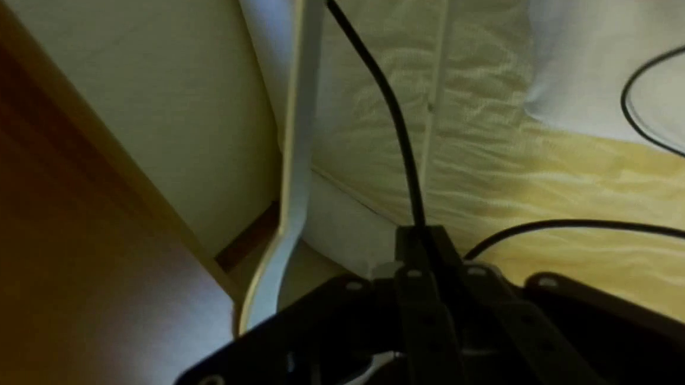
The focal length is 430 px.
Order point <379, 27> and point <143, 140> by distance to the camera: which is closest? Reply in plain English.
From the camera's viewpoint, the closer of point <379, 27> and point <143, 140> is point <379, 27>.

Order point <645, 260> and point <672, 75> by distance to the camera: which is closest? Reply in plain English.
From the camera's viewpoint, the closer of point <645, 260> and point <672, 75> is point <672, 75>.

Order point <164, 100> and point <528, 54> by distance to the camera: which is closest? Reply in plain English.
From the camera's viewpoint, the closer of point <164, 100> and point <528, 54> is point <528, 54>.

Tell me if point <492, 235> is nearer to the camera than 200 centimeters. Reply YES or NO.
YES

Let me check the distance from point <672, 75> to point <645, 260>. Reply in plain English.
The straight-line distance between point <672, 75> and point <645, 260> is 54.0 centimeters.

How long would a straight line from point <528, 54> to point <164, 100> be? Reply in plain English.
The Euclidean distance from point <528, 54> to point <164, 100> measures 96.8 centimeters.

